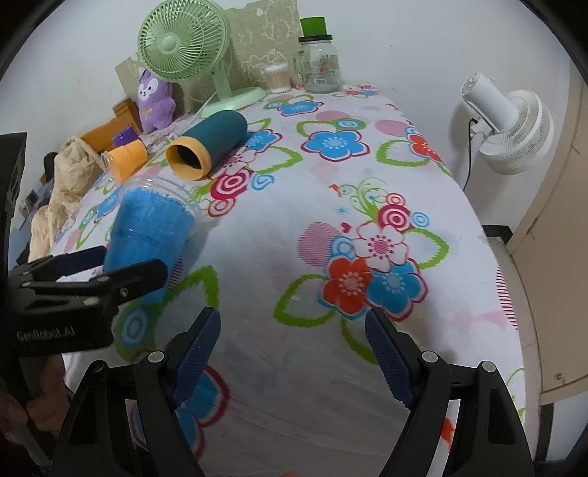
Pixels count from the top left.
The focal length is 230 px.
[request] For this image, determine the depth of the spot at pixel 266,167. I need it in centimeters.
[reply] Close to 23.3 centimeters.
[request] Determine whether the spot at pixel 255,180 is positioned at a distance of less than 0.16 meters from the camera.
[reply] No
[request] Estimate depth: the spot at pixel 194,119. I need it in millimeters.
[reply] The camera is 452 millimeters from the spot at pixel 194,119.
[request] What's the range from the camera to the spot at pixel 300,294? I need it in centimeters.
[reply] Looks like 13.9 centimeters.
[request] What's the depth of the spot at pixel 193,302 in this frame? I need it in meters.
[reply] It's 0.149 meters away.
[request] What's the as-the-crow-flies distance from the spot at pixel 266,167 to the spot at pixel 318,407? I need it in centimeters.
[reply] ~22.3 centimeters
